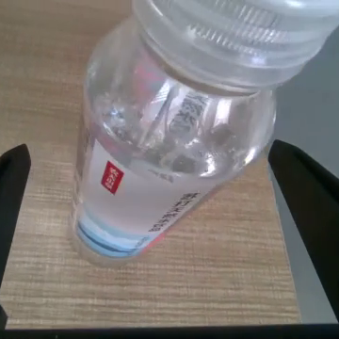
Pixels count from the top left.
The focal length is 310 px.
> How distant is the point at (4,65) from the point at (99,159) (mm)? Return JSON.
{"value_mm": 215}
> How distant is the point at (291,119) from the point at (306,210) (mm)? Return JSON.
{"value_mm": 1515}
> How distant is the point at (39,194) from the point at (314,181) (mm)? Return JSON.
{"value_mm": 179}
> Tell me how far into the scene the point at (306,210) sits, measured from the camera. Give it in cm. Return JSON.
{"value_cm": 10.4}
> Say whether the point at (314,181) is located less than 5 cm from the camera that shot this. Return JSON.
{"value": false}
